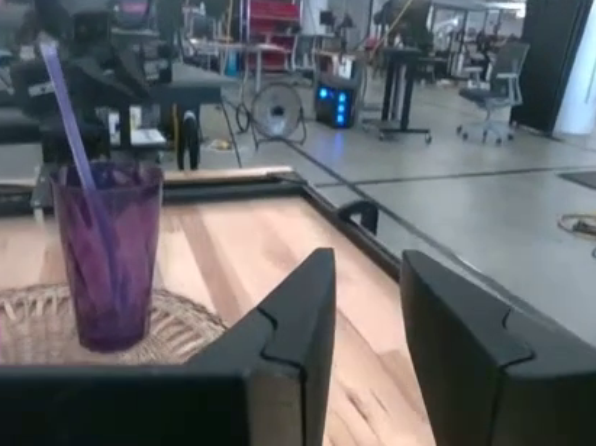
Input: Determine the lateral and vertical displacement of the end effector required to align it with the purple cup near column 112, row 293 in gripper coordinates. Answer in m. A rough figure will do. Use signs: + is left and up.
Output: [0.19, -0.16]
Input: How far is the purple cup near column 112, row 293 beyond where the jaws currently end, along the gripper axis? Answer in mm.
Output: 236
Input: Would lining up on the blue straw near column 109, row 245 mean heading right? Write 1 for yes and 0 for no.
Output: 0
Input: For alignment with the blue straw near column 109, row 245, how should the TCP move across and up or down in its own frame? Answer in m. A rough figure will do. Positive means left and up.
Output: [0.18, -0.12]
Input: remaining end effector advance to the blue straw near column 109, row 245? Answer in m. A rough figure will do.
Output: 0.23
